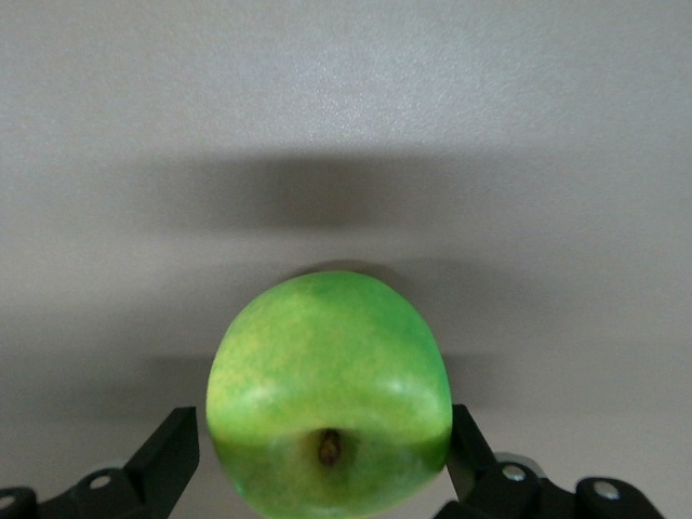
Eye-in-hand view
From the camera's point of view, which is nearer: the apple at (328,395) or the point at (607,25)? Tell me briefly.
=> The apple at (328,395).
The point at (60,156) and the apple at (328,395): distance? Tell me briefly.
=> They're about 0.143 m apart.
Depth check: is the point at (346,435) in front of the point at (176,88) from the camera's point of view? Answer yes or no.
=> Yes
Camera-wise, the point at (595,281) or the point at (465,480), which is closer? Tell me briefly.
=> The point at (465,480) is closer to the camera.
